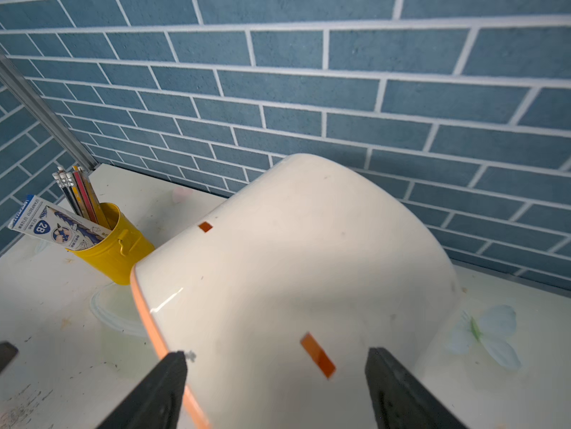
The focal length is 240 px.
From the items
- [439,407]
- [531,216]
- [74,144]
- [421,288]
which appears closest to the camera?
[439,407]

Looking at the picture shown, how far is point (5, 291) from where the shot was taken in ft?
1.466

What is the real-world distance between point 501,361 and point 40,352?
69.8 centimetres

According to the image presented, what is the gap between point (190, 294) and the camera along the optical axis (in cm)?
13.8

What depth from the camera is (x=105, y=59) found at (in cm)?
38.7

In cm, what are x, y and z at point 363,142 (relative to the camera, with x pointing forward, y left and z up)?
(32.9, -10.3, 8.8)

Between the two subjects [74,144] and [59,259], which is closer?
[59,259]

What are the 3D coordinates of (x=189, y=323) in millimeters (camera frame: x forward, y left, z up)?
(128, 53, -56)

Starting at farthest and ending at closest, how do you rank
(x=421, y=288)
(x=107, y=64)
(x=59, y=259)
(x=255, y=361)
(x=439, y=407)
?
(x=59, y=259) → (x=107, y=64) → (x=421, y=288) → (x=255, y=361) → (x=439, y=407)

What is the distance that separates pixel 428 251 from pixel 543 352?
32.5 cm

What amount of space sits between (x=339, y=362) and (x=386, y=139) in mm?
266

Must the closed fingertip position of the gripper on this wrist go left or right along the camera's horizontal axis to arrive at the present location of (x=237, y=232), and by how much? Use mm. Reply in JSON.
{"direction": "left", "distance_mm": 28}

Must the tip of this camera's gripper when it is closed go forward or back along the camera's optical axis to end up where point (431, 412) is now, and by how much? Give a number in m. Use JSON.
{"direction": "back", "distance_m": 0.030}

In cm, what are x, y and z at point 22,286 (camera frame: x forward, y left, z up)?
(45.1, 53.8, -13.6)

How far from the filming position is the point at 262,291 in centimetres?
13.8

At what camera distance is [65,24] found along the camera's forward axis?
365mm

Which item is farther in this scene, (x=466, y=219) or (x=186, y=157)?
(x=186, y=157)

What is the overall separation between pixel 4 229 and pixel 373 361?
34.10 inches

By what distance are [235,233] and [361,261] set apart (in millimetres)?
84

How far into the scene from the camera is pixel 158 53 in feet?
1.118

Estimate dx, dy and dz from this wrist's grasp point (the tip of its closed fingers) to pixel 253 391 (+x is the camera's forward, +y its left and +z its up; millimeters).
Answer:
(21, 10, -27)

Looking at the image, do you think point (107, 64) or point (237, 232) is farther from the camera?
point (107, 64)

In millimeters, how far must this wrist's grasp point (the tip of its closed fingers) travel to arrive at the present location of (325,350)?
46

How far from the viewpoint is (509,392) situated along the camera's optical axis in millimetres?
307

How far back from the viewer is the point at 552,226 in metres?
0.323

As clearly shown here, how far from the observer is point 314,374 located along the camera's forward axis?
12.3 centimetres

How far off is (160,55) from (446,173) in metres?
0.420
